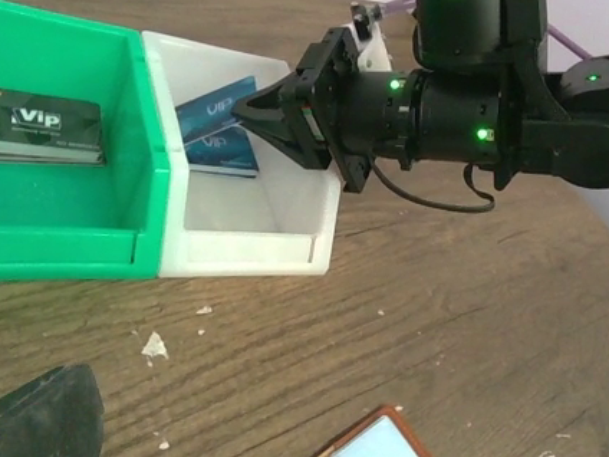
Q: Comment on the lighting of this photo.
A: The scene is evenly lit and bright enough to make out the bins and the robot arm clearly.
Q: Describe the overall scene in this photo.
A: A black robot arm with green indicator lights reaches its gripper into a white bin holding blue cards on a brown wood-grain surface. A green bin beside it holds dark cards marked "VIP". Part of a light-coloured item with a brown edge shows at the bottom, and a dark shape is in the lower left corner.
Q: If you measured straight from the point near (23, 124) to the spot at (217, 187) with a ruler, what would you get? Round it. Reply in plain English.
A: It comes to 6 inches.
